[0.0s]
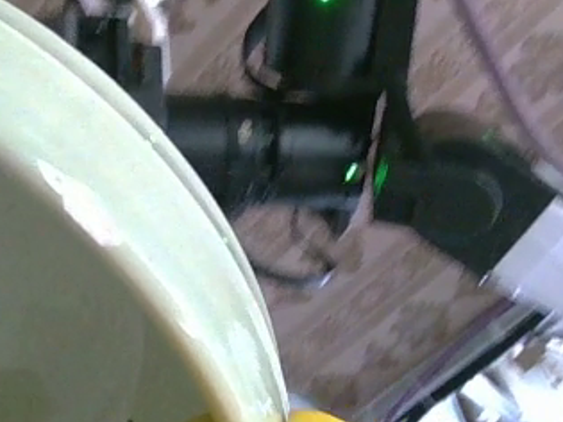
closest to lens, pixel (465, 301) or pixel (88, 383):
Pixel (88, 383).
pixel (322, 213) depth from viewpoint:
36.8 cm.
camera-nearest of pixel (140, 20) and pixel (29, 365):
Pixel (29, 365).
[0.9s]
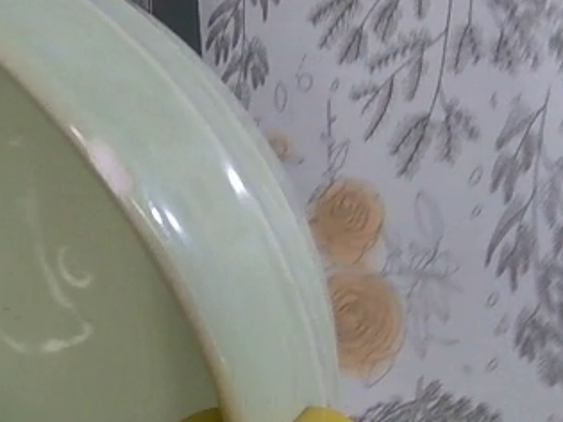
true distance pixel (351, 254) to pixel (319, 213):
2.1 cm.
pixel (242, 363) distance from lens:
7.9 cm.
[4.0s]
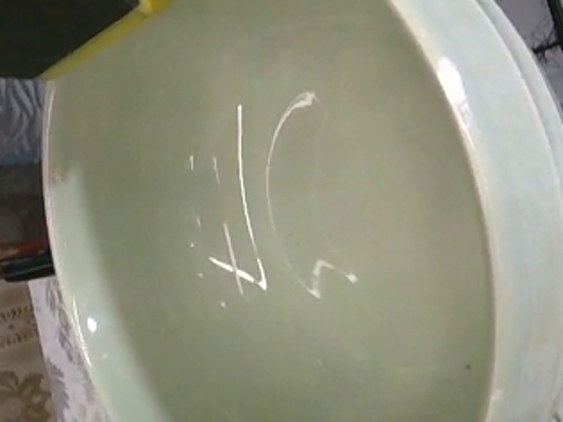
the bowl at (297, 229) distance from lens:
20.9 cm.
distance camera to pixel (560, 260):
11.9 cm.
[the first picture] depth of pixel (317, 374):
80.7 cm.
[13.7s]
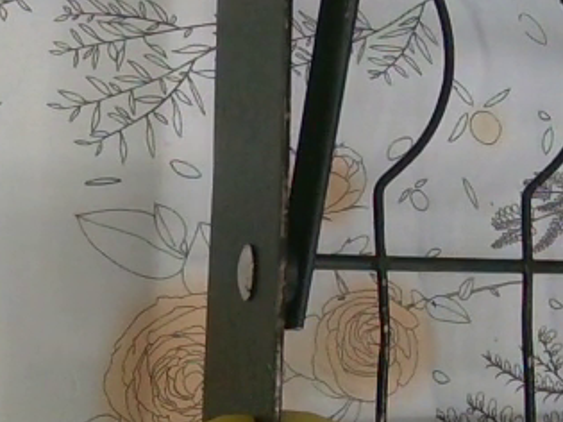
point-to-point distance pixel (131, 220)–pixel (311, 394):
5.7 cm.
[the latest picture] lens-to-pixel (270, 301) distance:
9.3 cm.
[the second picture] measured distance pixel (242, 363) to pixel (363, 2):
21.8 cm.
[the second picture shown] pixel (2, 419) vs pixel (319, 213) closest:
Pixel (2, 419).
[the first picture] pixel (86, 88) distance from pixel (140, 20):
26.6 cm.
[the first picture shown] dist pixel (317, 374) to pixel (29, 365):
69.9 cm.
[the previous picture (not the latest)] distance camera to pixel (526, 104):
12.0 cm.
